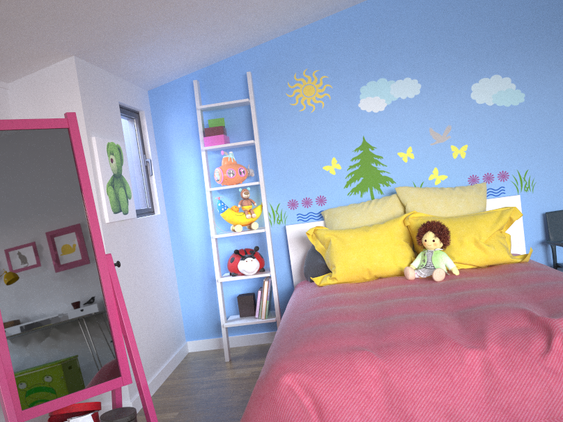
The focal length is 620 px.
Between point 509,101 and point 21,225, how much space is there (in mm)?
3124

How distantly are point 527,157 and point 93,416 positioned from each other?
312 cm

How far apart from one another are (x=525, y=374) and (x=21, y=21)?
7.53ft

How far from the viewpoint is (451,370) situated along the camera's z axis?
2.08 meters

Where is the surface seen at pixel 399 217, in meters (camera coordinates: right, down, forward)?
(0.69, 0.04, 3.62)

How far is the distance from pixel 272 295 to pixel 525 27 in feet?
7.96

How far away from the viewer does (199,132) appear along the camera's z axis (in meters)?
4.12

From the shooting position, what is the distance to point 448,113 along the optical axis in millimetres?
4115

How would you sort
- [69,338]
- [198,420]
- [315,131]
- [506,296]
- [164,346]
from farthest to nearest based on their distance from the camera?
1. [315,131]
2. [164,346]
3. [198,420]
4. [506,296]
5. [69,338]

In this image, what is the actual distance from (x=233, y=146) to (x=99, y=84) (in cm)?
101

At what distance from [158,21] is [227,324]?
1.88 metres

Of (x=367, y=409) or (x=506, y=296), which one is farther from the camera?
(x=506, y=296)

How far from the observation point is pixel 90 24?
277 cm

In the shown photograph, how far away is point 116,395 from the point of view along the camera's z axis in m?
2.64

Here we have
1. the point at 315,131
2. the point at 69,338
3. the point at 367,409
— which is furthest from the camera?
the point at 315,131

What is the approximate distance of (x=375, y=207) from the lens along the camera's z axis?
12.8 feet

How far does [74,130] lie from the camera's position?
8.33ft

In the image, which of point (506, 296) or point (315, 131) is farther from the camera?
point (315, 131)

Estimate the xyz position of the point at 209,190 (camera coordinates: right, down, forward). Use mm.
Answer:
(-467, -131, 4006)

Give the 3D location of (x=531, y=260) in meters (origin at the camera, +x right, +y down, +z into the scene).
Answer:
(1.52, 0.30, 3.72)

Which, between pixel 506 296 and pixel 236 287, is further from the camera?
pixel 236 287

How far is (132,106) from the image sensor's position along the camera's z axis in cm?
391

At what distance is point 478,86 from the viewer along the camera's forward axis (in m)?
4.09
